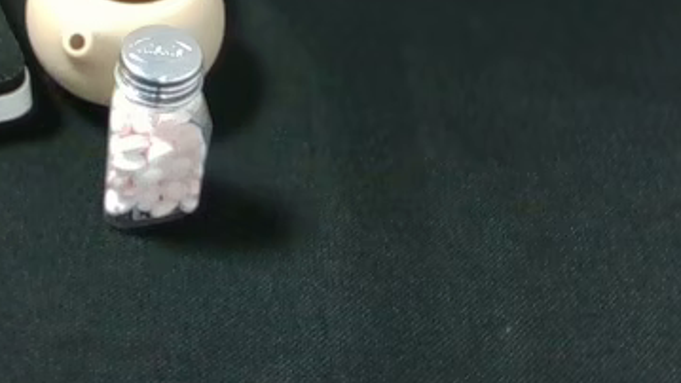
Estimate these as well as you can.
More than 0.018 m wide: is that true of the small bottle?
yes
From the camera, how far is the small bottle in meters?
0.435 m
